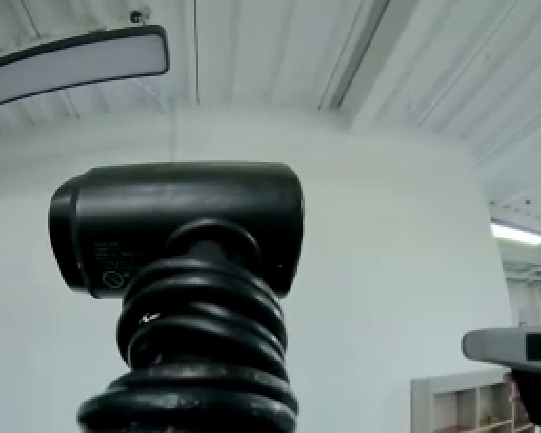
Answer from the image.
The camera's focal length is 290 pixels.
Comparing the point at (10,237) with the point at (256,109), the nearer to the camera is the point at (10,237).
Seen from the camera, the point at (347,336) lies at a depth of 1.148 meters.
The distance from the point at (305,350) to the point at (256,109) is 1.242 meters.
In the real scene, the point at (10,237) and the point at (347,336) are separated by 1.607 meters, point to point.
